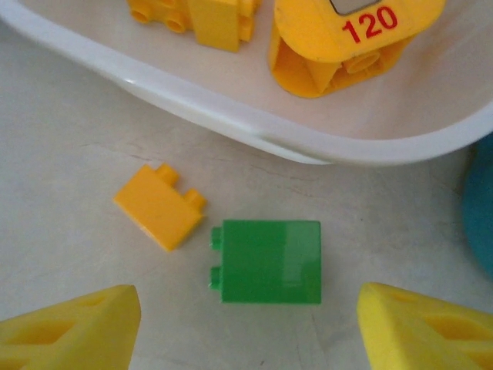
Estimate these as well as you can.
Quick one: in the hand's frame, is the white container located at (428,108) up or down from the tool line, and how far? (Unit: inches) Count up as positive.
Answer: 2.0
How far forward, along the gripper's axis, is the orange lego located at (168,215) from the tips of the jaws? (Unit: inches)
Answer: 1.3
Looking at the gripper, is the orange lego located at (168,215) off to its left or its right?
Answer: left
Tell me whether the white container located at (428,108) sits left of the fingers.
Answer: No.
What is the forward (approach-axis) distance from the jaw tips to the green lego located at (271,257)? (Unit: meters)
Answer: 0.024
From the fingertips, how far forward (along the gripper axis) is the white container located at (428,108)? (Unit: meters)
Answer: 0.033
